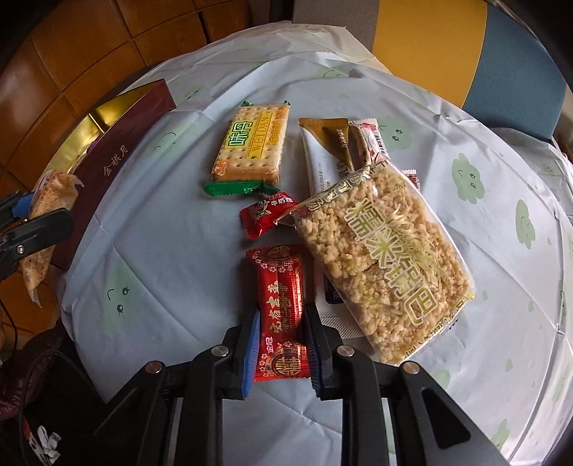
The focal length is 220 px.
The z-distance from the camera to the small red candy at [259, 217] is 136 mm.
